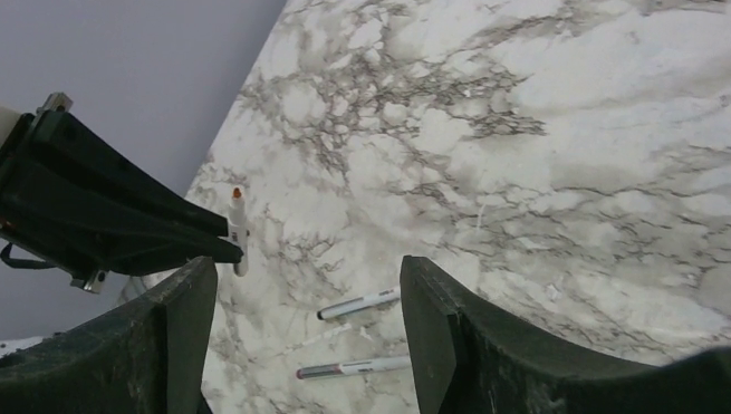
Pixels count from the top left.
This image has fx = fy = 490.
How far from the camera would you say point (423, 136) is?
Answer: Somewhere near 44.1 cm.
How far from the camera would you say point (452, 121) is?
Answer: Somewhere near 42.4 cm.
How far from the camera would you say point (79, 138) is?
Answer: Somewhere near 24.1 cm.
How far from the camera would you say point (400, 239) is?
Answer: Somewhere near 41.5 cm.
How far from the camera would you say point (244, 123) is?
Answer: Somewhere near 71.2 cm.
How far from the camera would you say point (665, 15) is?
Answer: Somewhere near 32.9 cm.
